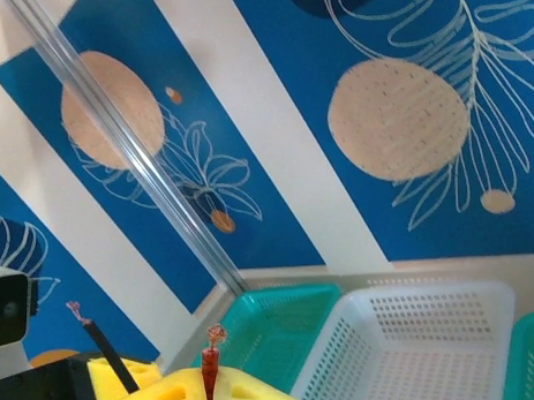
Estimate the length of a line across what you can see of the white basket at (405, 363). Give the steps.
Real size ≈ 26.1 cm
Edges: (301, 372), (500, 399)
Size in pixels = √((500 − 301)² + (399 − 372)²) = 201 px
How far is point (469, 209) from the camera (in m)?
0.578
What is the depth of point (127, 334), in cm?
89.6
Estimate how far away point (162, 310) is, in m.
0.948
